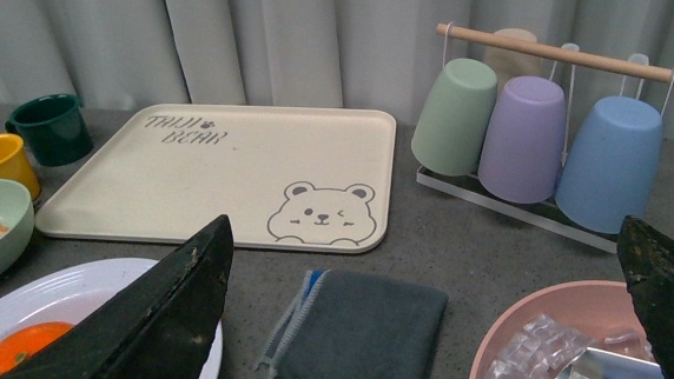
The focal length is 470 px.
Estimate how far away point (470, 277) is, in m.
0.444
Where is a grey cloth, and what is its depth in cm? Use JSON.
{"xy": [355, 337], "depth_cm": 37.0}
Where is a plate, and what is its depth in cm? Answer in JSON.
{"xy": [68, 293], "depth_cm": 41.4}
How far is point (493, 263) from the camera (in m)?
0.459
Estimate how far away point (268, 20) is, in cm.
60.6
